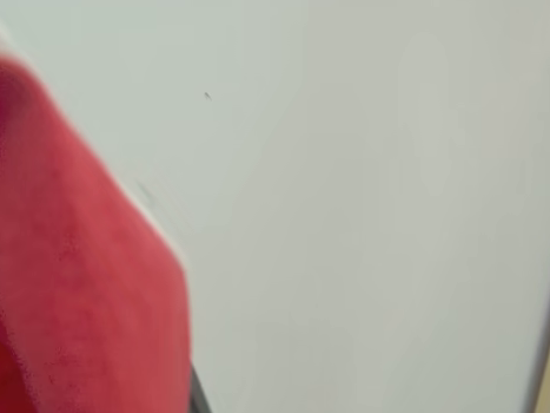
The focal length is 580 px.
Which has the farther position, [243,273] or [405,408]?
[405,408]

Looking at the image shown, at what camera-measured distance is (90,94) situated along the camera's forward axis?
387mm

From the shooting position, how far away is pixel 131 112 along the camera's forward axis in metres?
0.409

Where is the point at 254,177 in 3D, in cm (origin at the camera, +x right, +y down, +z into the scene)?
(-1.9, -2.4, 49.5)

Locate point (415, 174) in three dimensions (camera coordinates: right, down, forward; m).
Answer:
(0.138, -0.031, 0.648)

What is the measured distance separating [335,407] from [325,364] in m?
0.052

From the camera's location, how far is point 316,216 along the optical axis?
54.9 cm

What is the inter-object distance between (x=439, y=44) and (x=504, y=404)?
0.487 metres

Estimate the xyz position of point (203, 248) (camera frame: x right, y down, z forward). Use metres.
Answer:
(-0.058, 0.031, 0.456)

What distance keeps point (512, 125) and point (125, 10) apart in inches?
21.05

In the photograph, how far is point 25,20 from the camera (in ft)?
1.169

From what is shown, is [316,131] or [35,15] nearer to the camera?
[35,15]

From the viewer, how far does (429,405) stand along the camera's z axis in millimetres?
695

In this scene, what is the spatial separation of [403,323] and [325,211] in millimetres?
179

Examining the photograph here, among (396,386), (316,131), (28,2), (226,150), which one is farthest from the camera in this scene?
(396,386)

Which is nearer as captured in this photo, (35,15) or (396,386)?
(35,15)

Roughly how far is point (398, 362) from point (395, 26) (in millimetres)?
338

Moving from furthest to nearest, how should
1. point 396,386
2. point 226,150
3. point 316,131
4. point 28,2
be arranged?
point 396,386 → point 316,131 → point 226,150 → point 28,2

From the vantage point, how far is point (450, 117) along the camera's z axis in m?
0.691

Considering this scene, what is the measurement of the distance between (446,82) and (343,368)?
0.322m

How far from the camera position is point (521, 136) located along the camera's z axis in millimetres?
798

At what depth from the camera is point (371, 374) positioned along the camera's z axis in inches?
24.27

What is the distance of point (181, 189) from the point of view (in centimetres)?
44.0
